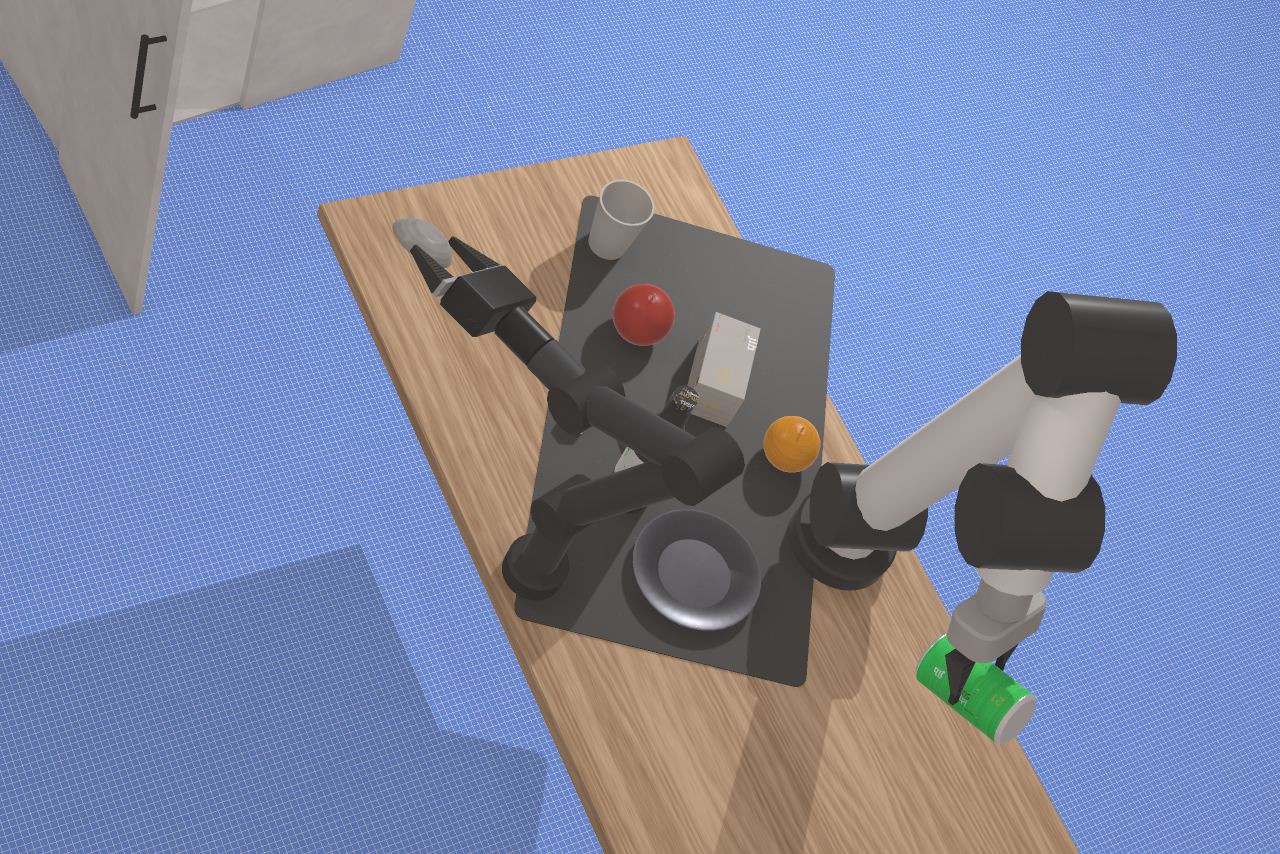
From where the camera is, is the spot at pixel (388, 563) the more distant one compared to the box at (723, 367)? Yes or no?
Answer: yes
The can at (979, 694) — depth?
Answer: about 2.09 meters
Which sits closer to the camera, the spot at pixel (1132, 311) or the spot at pixel (862, 467), in this frame?
Answer: the spot at pixel (1132, 311)
how far is the spot at pixel (290, 609) from the box at (723, 367) in real life
Answer: about 0.84 meters
I'd like the distance from the camera to the cup at (619, 218).
Answer: about 2.64 meters
The plate at (696, 570) — depth?
Answer: about 2.42 meters
